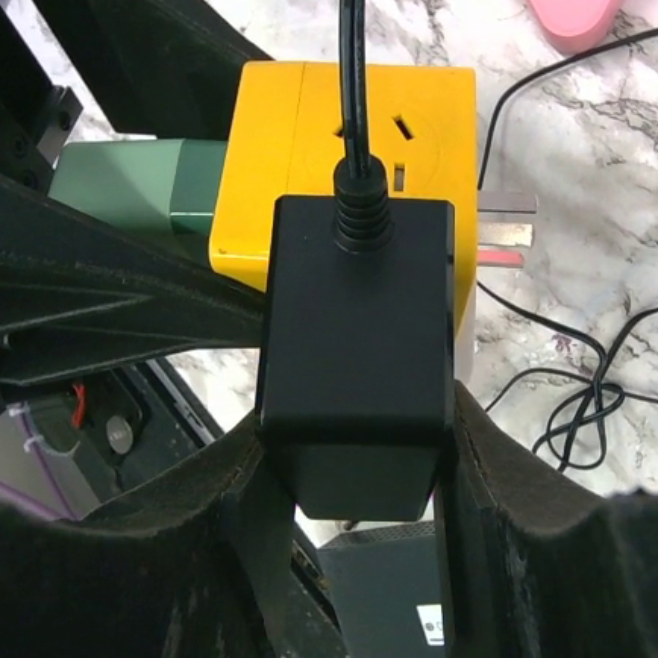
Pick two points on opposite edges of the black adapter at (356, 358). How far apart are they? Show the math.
True size ≈ 2.9 cm
Edge pixels: (261, 355), (452, 361)
Size in the image = √((452 - 261)² + (361 - 355)²) = 191 px
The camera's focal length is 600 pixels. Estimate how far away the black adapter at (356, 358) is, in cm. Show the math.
Distance from the camera = focal length × true size / size in the image = 600 × 2.9 / 191 = 9.1 cm
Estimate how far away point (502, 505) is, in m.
0.072
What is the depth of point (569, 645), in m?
0.048
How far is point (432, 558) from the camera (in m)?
0.303
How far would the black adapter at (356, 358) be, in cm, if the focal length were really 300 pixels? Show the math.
Distance from the camera = focal length × true size / size in the image = 300 × 2.9 / 191 = 4.6 cm
